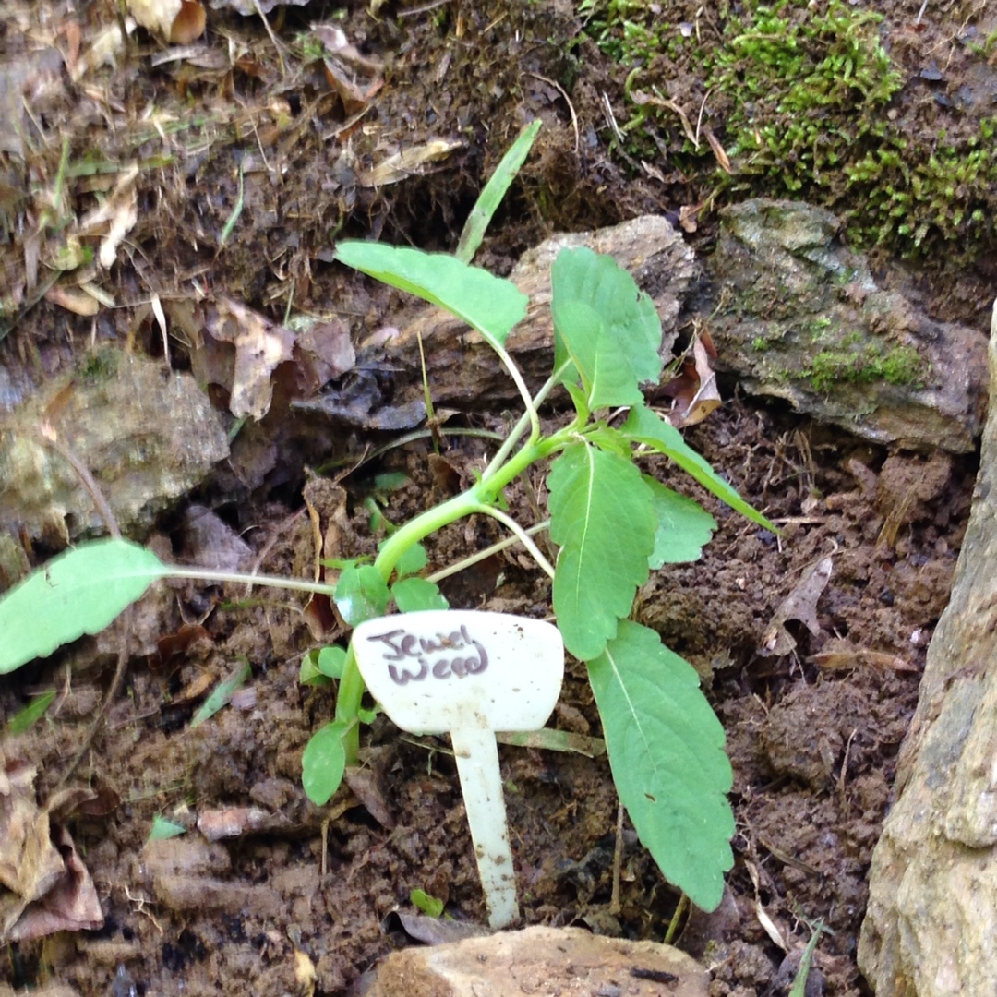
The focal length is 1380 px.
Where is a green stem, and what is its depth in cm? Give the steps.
Pixel: (246, 578)
Opposite edges: (164, 570), (334, 588)
Apparent span = √((334 − 164)² + (588 − 570)²) = 171 px
Physical span ≈ 5.0 cm
Depth = focal length × physical span / apparent span = 1380 × 5.0 / 171 = 40.4 cm
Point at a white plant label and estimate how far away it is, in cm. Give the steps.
Pixel: (466, 708)
Opposite edges: (443, 609), (518, 914)
Apparent span = √((518 − 443)² + (914 − 609)²) = 314 px
Physical span ≈ 8.4 cm
Depth = focal length × physical span / apparent span = 1380 × 8.4 / 314 = 36.9 cm
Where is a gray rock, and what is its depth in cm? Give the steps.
Pixel: (836, 333)
Opposite edges: (717, 247), (978, 435)
Apparent span = √((978 − 717)² + (435 − 247)²) = 322 px
Physical span ≈ 11.0 cm
Depth = focal length × physical span / apparent span = 1380 × 11.0 / 322 = 47.1 cm
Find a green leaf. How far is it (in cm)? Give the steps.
Pixel: (666, 760)
Opposite edges: (624, 620), (712, 909)
Apparent span = √((712 − 624)² + (909 − 620)²) = 302 px
Physical span ≈ 8.3 cm
Depth = focal length × physical span / apparent span = 1380 × 8.3 / 302 = 37.9 cm
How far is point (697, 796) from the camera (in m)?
0.376
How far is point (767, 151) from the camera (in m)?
0.494
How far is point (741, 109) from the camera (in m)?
0.500
